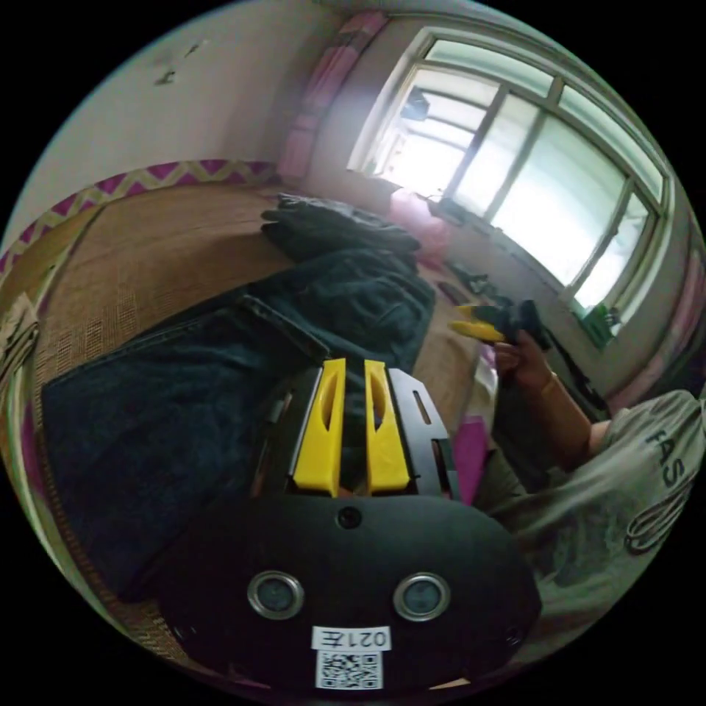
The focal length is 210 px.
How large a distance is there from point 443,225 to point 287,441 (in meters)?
1.131

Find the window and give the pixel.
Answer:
[515,184]

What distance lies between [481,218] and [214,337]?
1.508 meters

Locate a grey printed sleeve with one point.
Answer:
[625, 471]

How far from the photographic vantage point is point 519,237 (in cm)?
95.5

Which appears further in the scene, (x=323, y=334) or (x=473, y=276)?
(x=473, y=276)

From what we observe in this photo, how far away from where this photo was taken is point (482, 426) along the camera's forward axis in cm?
30.3

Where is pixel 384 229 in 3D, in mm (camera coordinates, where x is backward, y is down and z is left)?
(-481, -342, -74)

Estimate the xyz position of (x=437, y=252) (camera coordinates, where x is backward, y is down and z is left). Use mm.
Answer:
(-903, -532, -401)

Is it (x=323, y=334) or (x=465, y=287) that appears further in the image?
(x=465, y=287)

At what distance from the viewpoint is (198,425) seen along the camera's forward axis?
5.95 inches

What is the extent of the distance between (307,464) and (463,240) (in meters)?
1.435

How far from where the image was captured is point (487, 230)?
0.980m

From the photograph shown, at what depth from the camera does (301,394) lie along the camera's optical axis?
9.5 cm

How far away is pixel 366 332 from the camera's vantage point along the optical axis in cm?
29.7

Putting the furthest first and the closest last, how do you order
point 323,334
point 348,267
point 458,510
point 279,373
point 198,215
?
1. point 198,215
2. point 348,267
3. point 323,334
4. point 279,373
5. point 458,510

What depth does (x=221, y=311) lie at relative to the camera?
0.778 feet

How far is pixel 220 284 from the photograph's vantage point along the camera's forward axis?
0.292 metres

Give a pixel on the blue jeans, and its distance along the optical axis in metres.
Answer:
(221, 382), 0.185 metres

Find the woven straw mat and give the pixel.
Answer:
(147,250)

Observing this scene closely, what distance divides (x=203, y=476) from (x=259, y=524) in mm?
144
